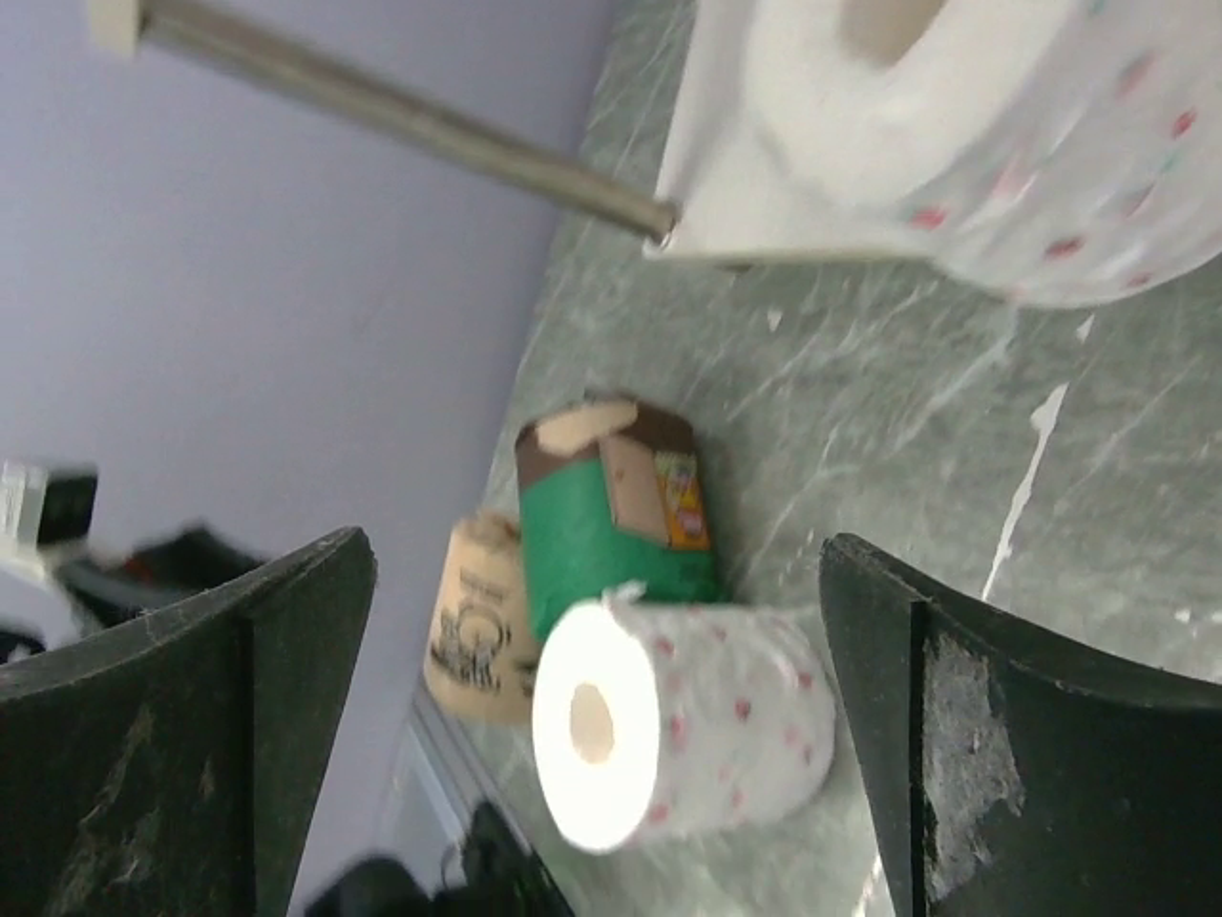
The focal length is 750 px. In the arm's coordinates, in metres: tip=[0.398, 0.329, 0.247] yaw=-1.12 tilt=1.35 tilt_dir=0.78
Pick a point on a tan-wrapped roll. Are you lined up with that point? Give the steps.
Tan-wrapped roll: pixel (482, 660)
Going straight down, the gripper lands at: (1127, 607)
Error right in the picture ≈ -0.360 m
Error up in the picture ≈ -0.014 m
Picture right, in the arm's axes = (cos(yaw), sin(yaw)) = (cos(-1.12), sin(-1.12)) = (0.436, -0.900)
Picture up, in the arm's axes = (-sin(yaw), cos(yaw)) = (0.900, 0.436)
Move = error right · picture right + error up · picture up = -0.360 · (0.436, -0.900) + (-0.014) · (0.900, 0.436) = (-0.170, 0.318) m
Target = tip + move = (0.398, 0.329) + (-0.170, 0.318) = (0.228, 0.647) m
Distance to move = √((-0.170)² + 0.318²) = 0.361 m
Lined up (within 0.02 m)? 0.361 ≥ 0.02, so no
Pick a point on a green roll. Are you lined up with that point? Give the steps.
Green roll: pixel (608, 486)
Going straight down, the gripper lands at: (1127, 607)
Error right in the picture ≈ -0.214 m
Error up in the picture ≈ 0.077 m
Picture right, in the arm's axes = (cos(yaw), sin(yaw)) = (cos(-1.12), sin(-1.12)) = (0.436, -0.900)
Picture up, in the arm's axes = (-sin(yaw), cos(yaw)) = (0.900, 0.436)
Move = error right · picture right + error up · picture up = -0.214 · (0.436, -0.900) + 0.077 · (0.900, 0.436) = (-0.024, 0.226) m
Target = tip + move = (0.398, 0.329) + (-0.024, 0.226) = (0.374, 0.555) m
Distance to move = √((-0.024)² + 0.226²) = 0.227 m
Lined up (within 0.02 m)? 0.227 ≥ 0.02, so no
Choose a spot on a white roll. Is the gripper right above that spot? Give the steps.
White roll: pixel (684, 721)
Going straight down, the gripper lands at: (1127, 607)
Error right in the picture ≈ -0.139 m
Error up in the picture ≈ -0.044 m
Picture right, in the arm's axes = (cos(yaw), sin(yaw)) = (cos(-1.12), sin(-1.12)) = (0.436, -0.900)
Picture up, in the arm's axes = (-sin(yaw), cos(yaw)) = (0.900, 0.436)
Move = error right · picture right + error up · picture up = -0.139 · (0.436, -0.900) + (-0.044) · (0.900, 0.436) = (-0.100, 0.106) m
Target = tip + move = (0.398, 0.329) + (-0.100, 0.106) = (0.298, 0.435) m
Distance to move = √((-0.100)² + 0.106²) = 0.146 m
Lined up (within 0.02 m)? 0.146 ≥ 0.02, so no
